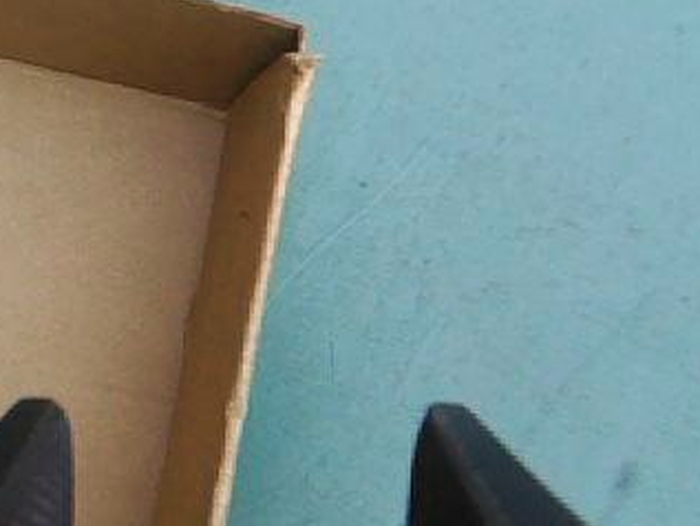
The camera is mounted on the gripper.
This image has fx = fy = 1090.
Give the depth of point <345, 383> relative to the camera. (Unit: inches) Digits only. 13.3
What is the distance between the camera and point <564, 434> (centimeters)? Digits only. 34.7
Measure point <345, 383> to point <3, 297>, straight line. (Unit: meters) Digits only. 0.106
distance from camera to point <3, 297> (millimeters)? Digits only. 313
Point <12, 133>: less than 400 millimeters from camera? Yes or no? yes
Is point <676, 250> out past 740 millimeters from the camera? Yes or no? no
